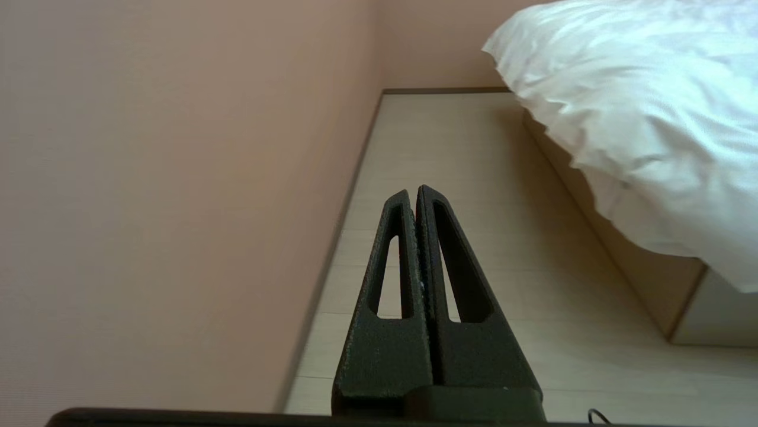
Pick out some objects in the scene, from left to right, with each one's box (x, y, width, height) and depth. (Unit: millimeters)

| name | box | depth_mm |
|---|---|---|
| white duvet | [484, 0, 274, 292] | 626 |
| wooden bed frame | [523, 109, 185, 231] | 872 |

